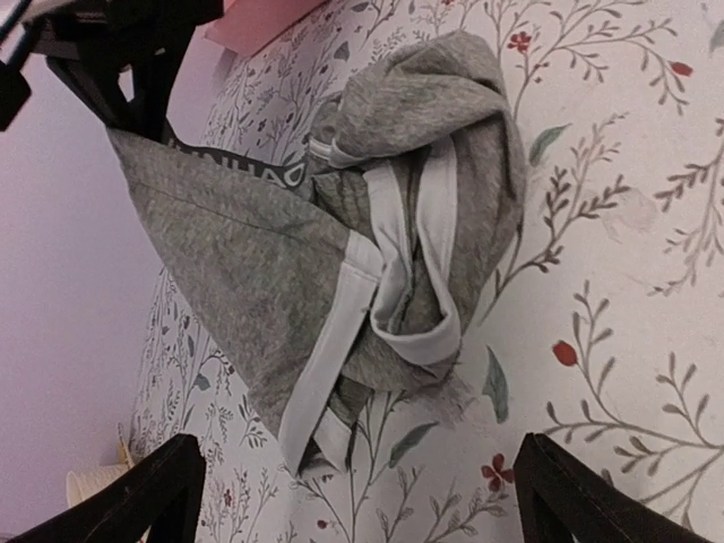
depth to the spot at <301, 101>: 0.334 m
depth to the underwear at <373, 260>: 0.172 m
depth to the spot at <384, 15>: 0.280 m
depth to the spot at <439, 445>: 0.154 m
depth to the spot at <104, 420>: 0.460 m
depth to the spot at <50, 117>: 0.394 m
